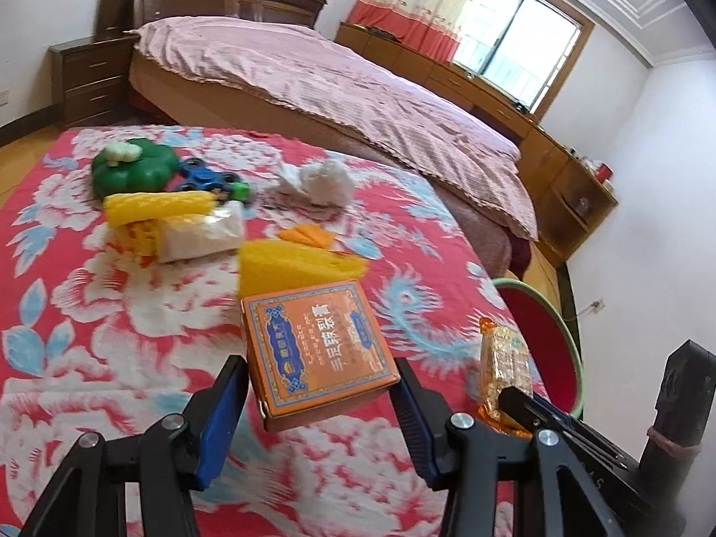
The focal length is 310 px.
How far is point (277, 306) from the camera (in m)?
0.113
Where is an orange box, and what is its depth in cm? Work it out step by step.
Location: (320, 359)
Edges: (249, 367), (381, 334)
Size in the image = √((381 − 249)² + (367 − 334)²) = 136 px
Real size ≈ 4.9 cm
Distance = focal length × real size / size in the image = 310 × 4.9 / 136 = 11.2 cm
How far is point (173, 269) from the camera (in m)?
0.209
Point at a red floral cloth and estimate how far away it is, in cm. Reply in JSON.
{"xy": [68, 337], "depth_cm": 14.7}
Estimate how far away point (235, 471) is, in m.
0.141
